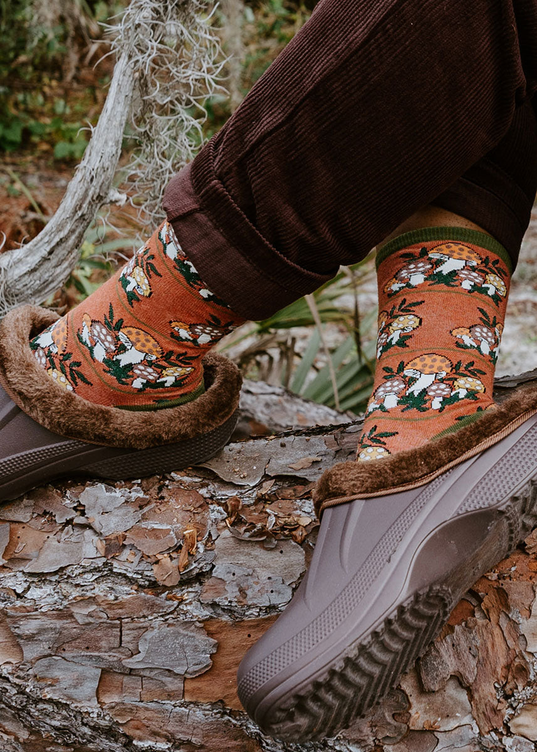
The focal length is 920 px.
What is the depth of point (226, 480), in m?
0.801
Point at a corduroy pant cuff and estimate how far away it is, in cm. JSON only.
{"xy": [231, 245], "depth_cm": 65.4}
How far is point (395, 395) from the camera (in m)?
0.724
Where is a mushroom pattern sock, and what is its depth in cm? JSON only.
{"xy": [434, 335], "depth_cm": 73.0}
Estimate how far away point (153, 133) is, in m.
1.060
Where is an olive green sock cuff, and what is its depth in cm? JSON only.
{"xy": [447, 237], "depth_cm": 74.3}
